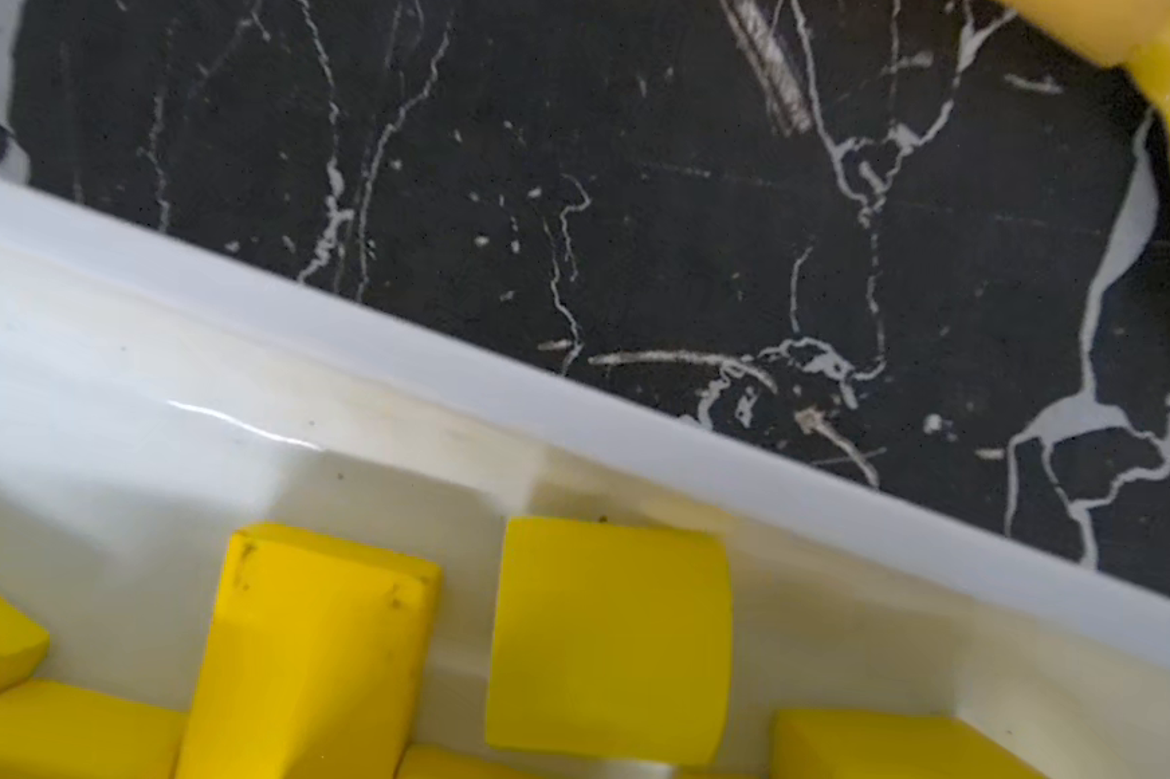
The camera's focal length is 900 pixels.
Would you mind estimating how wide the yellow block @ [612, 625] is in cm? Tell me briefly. About 3.0 centimetres.
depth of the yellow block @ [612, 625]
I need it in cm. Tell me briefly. Roughly 11.6 centimetres from the viewpoint.
